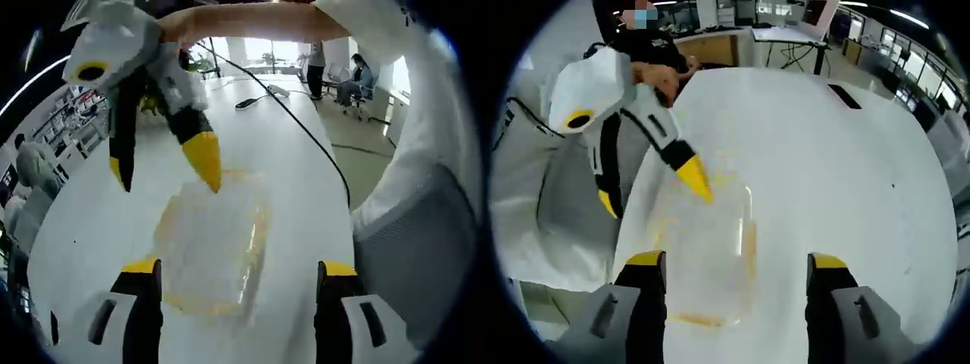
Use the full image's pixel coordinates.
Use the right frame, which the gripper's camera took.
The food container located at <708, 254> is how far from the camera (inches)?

It's roughly 8.8 in from the lens.

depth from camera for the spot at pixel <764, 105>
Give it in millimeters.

375 mm from the camera.

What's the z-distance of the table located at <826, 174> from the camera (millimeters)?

The camera is 269 mm from the table located at <826, 174>.

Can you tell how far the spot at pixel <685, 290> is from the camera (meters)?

About 0.196 m from the camera.

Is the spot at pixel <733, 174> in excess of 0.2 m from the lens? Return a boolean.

true

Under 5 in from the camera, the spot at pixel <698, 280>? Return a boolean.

false

